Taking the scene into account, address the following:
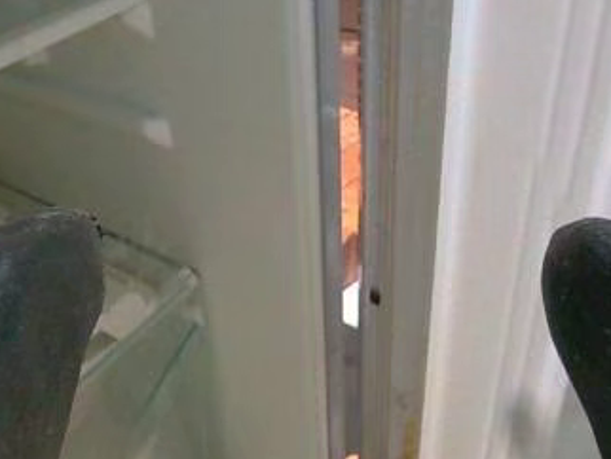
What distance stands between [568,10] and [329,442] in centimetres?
35.2

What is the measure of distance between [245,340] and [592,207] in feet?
0.879

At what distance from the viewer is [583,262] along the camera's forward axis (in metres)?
0.094

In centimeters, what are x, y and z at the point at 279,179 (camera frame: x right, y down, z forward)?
(-1.3, -2.5, 38.8)

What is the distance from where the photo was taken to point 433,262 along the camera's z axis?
1.184ft

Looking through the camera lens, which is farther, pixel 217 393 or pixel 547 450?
pixel 217 393

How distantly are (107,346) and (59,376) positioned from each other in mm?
374

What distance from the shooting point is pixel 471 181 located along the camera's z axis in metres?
0.311

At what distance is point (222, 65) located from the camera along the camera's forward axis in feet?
1.185

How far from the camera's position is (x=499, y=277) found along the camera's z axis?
1.052 feet

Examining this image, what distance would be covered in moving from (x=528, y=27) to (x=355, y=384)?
26.4 cm

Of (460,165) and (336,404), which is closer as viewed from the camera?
(460,165)

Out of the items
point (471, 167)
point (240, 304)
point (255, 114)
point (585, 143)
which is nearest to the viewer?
point (585, 143)

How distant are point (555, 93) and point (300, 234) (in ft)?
0.590

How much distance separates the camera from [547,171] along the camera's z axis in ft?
0.891

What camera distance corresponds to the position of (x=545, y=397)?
1.086ft

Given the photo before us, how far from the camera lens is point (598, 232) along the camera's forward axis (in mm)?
94

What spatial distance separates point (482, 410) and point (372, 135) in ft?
0.472

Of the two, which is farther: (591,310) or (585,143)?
(585,143)

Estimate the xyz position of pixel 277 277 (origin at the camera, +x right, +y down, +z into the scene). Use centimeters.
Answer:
(-1.6, 2.8, 43.5)

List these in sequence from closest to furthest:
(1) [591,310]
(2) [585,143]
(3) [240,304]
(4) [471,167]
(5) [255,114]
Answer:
(1) [591,310] → (2) [585,143] → (4) [471,167] → (5) [255,114] → (3) [240,304]

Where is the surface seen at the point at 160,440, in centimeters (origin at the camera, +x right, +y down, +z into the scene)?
(-10.0, 14.6, 52.8)

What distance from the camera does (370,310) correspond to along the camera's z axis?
0.418 metres
